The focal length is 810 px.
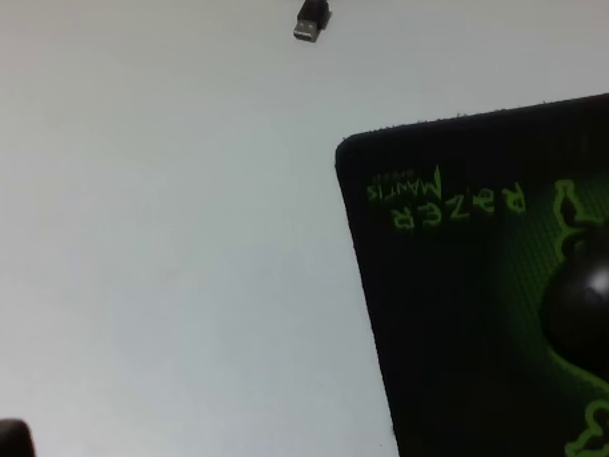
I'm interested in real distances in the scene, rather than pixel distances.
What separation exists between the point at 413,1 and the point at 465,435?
0.28 meters

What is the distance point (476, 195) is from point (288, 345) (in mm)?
129

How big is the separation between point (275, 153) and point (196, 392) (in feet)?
0.47

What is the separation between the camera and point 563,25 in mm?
493

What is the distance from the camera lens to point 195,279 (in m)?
0.41

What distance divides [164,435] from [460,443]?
0.13 meters

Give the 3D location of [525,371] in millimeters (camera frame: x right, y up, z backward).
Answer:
(102, -66, -367)

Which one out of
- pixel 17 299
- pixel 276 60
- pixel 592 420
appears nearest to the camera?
pixel 592 420

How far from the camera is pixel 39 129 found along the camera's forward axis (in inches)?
18.64

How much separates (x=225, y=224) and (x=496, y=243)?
14.1 centimetres

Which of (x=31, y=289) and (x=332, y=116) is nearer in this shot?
(x=31, y=289)

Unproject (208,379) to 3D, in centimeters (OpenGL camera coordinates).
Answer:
(-4.5, -7.1, -38.0)

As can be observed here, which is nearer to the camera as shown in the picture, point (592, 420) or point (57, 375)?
point (592, 420)

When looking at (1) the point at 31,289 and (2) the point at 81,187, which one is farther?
(2) the point at 81,187

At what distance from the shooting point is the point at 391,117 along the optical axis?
0.46m

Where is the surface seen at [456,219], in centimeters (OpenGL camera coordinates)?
(7.9, 0.5, -41.7)

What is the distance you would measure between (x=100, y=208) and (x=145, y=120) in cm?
6.3

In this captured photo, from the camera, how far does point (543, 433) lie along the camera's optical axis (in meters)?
0.35

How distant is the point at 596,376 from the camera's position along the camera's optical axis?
36.3 centimetres

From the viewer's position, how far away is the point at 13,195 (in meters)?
0.45

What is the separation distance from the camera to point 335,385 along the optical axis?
372 millimetres

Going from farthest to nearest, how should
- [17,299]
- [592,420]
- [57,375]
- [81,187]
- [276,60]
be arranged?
[276,60], [81,187], [17,299], [57,375], [592,420]

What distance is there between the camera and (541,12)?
0.50 m
